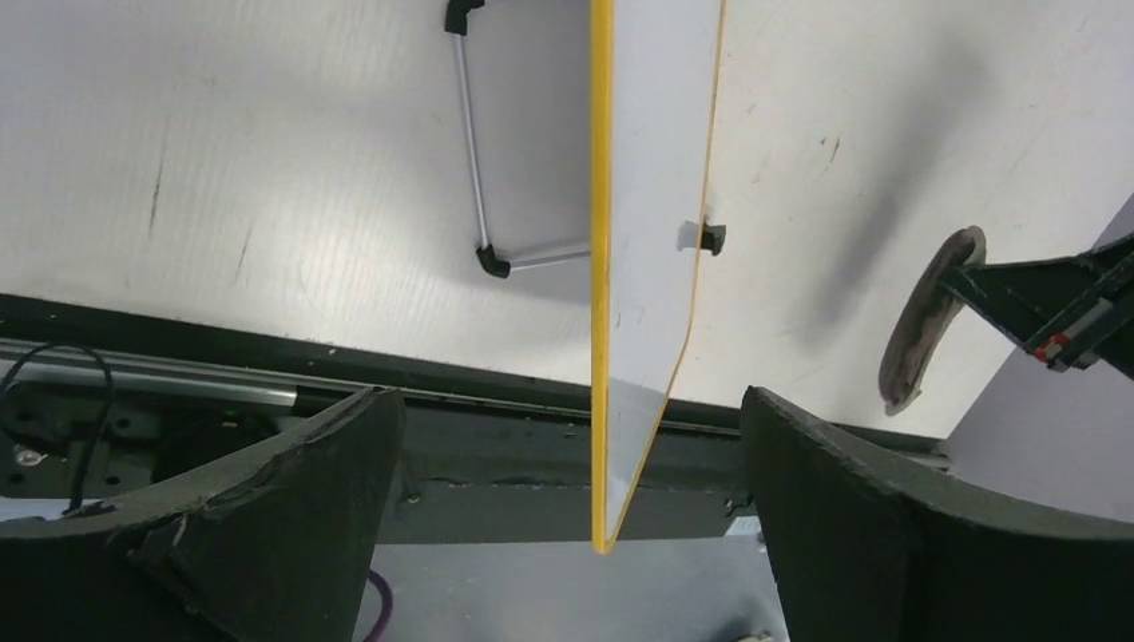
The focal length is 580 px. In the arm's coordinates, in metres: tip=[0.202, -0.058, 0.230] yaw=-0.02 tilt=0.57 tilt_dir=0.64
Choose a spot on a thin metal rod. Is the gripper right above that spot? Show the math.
Thin metal rod: pixel (459, 39)
Where the gripper would land: (399, 179)
Gap right in the image ≈ 0.039 m
Gap up in the image ≈ 0.067 m
Image right, in the arm's axes = (cos(yaw), sin(yaw)) = (cos(-0.02), sin(-0.02)) = (1.000, -0.020)
Image up, in the arm's axes = (-sin(yaw), cos(yaw)) = (0.020, 1.000)
Move = gap right * image right + gap up * image up = 0.039 * (1.000, -0.020) + 0.067 * (0.020, 1.000) = (0.040, 0.066) m
Goal = tip + move = (0.202, -0.058) + (0.040, 0.066) = (0.242, 0.008) m
Distance to move = sqrt(0.040^2 + 0.066^2) = 0.077 m
Lined up (within 0.02 m)? 0.077 >= 0.02, so no
